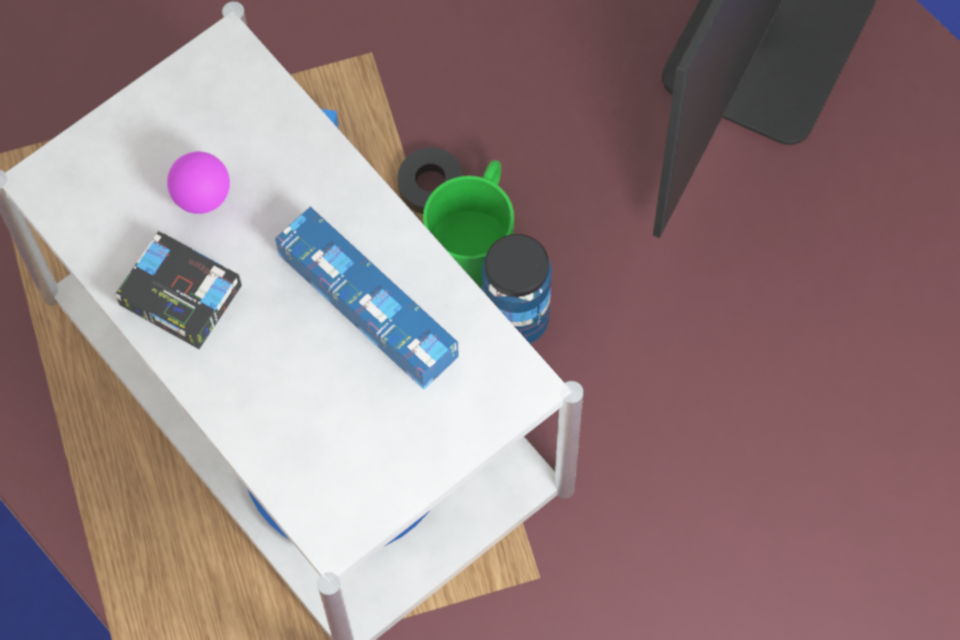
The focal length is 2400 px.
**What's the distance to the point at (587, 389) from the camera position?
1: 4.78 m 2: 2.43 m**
2

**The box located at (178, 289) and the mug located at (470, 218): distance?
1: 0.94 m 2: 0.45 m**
2

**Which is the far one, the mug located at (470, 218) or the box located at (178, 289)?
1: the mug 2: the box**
1

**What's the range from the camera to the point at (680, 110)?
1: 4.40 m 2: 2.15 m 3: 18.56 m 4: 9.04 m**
2

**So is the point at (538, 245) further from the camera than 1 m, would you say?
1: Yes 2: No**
1

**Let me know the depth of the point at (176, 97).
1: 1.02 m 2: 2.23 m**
2

